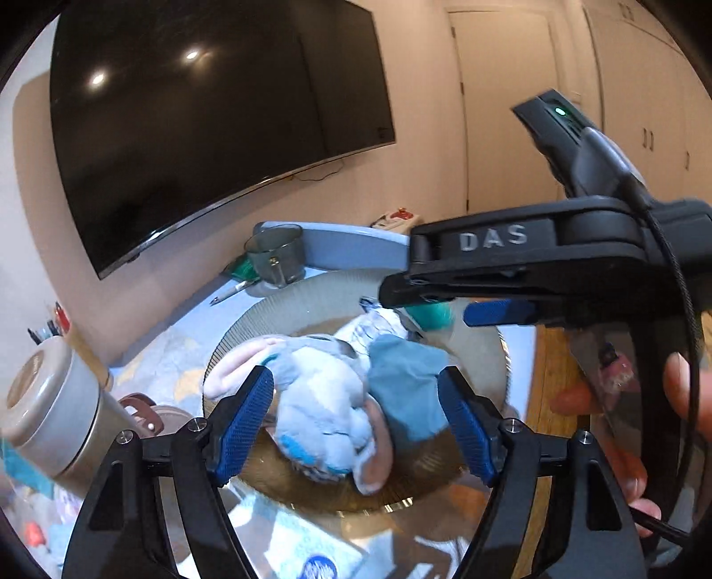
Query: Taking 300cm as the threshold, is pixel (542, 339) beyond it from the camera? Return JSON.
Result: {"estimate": false}
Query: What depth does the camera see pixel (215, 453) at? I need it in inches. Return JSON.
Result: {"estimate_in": 2.5}
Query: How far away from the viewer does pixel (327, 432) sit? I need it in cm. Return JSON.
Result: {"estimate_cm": 14.5}
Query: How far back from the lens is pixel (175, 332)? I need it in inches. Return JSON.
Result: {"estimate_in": 15.2}
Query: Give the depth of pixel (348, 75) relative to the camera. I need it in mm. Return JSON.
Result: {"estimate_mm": 567}
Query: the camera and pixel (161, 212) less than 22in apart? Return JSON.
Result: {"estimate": true}
